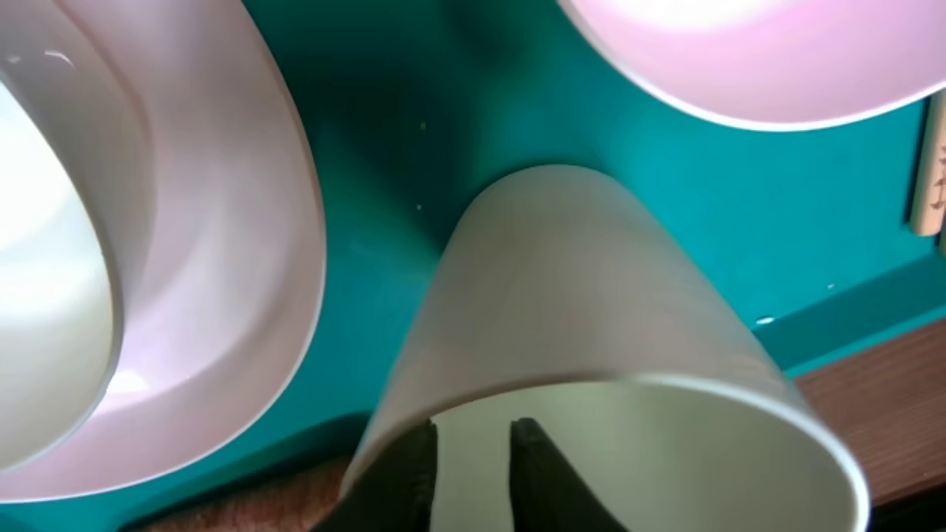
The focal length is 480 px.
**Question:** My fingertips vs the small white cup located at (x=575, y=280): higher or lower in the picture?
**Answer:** lower

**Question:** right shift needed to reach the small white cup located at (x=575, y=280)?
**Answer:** yes

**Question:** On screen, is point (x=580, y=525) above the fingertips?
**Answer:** no

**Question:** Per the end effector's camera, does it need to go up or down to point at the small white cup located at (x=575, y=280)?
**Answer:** up

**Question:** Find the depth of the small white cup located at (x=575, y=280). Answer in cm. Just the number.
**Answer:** 7.9

